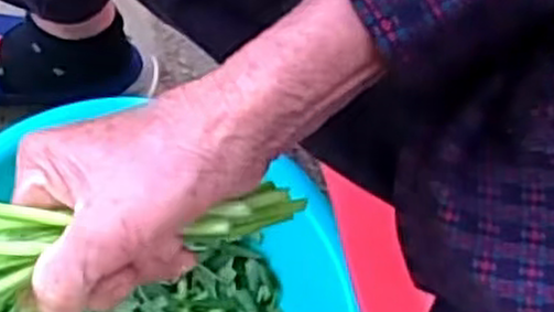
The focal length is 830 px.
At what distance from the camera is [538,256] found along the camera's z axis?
0.342 m

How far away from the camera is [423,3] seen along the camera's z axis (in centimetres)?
29.9

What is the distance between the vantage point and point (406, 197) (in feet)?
1.265

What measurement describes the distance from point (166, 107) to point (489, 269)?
143 millimetres

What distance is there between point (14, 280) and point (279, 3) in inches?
6.45

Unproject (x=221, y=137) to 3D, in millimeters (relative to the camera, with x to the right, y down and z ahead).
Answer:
(-20, -7, 294)

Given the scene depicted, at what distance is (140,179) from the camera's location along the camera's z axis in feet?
0.947

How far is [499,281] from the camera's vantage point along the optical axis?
13.33 inches

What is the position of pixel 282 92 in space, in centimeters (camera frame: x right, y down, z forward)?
(0.1, -2.3, 30.0)

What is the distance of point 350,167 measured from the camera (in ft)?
1.357

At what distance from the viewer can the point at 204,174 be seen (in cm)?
29.4

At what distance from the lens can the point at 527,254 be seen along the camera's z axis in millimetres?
343

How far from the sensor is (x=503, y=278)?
33.9 cm

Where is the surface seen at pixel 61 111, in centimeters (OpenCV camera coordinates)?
(-16.1, -3.3, 60.2)

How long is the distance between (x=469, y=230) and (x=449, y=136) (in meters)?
0.038
